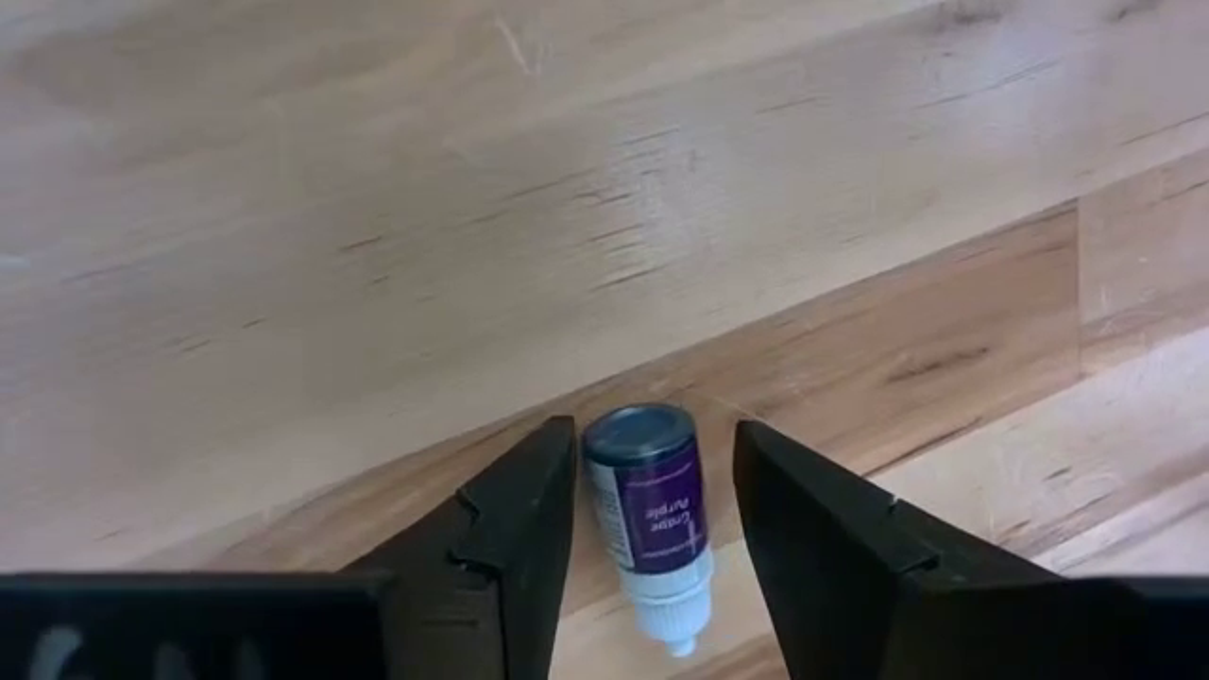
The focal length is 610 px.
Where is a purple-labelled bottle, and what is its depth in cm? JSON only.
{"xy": [639, 442], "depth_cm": 9.6}
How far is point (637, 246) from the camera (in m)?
0.100
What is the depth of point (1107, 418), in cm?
14.8
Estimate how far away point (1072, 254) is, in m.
0.128
